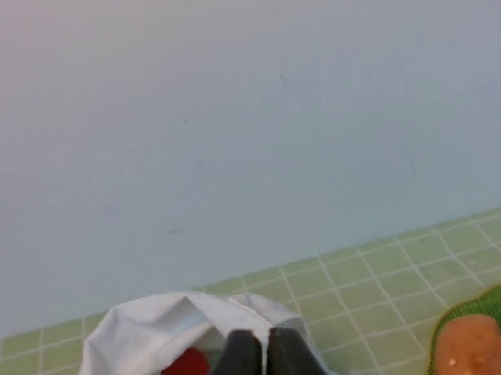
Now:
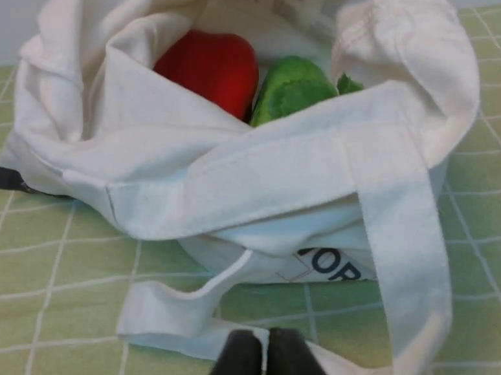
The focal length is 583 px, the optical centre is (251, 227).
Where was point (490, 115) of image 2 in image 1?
[381, 365]
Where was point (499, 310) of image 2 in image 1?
out of view
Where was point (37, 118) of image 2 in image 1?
out of view
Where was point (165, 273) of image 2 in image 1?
out of view
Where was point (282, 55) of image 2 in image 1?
hidden
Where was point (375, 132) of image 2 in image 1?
out of view
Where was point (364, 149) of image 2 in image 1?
out of view
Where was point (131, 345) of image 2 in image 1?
out of view
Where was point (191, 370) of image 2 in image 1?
out of view
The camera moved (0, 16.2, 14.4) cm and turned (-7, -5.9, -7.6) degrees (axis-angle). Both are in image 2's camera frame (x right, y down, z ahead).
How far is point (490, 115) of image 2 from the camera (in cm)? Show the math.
Same point in image 1: (381, 365)
Lens distortion: small
Without the rotation = (381, 365) rotated by (7, 5.9, 7.6) degrees = (427, 314)
Shift in y = 314 − 115 = 199 px
Pixels from centre = 314 − 227 = 87 px
Depth = (focal length × move down − pixels from centre × move ahead) / shift = (583 × 16.2 − 87 × 14.4) / 199 = (9444.6 − 1252.8) / 199 = 8191.8 / 199 = 41.2 cm
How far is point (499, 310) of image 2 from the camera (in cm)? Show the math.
Same point in image 1: out of view, so can't triangulate
Estimated depth ≈ 29.1 cm
